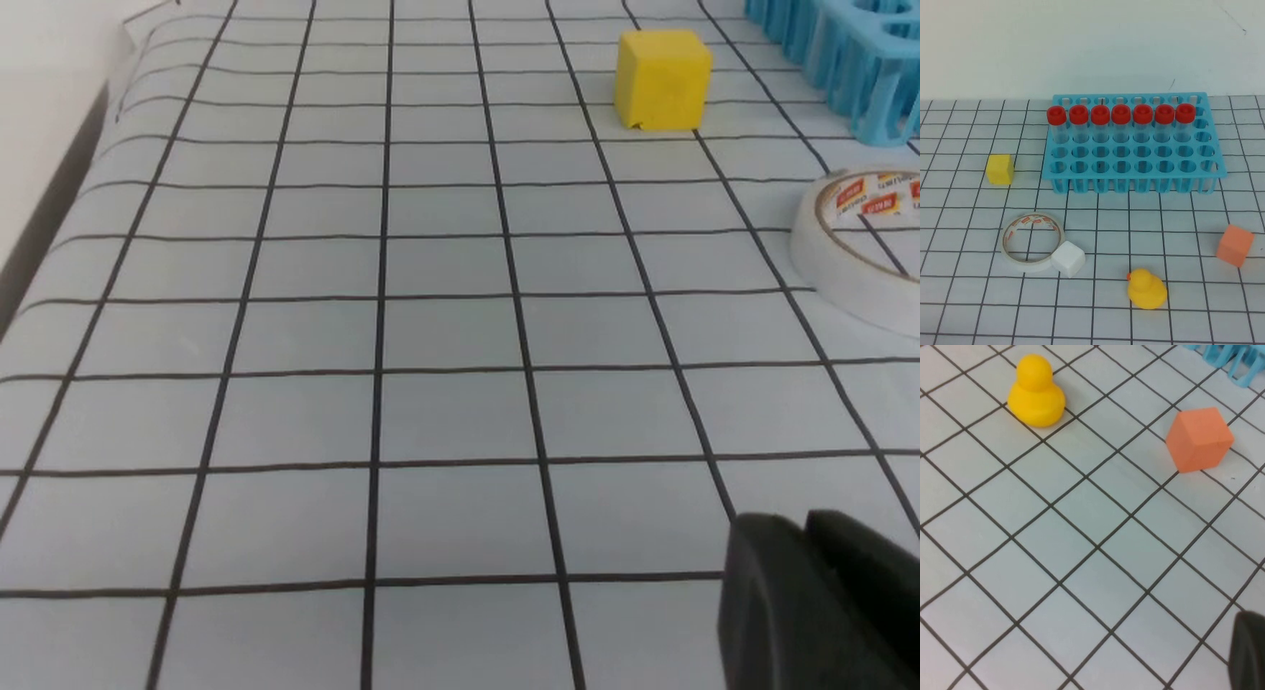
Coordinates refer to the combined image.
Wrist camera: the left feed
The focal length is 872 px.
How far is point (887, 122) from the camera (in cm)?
41.8
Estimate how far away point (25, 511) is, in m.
0.24
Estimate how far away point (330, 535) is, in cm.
23.8
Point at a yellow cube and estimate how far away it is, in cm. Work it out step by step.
Position in the image: (663, 81)
Opposite edges: (616, 80), (709, 80)
Size in pixels = 709 − 616 = 93 px
True size ≈ 4.6 cm
Depth = focal length × true size ÷ size in pixels = 872 × 4.6 ÷ 93 = 43.1 cm
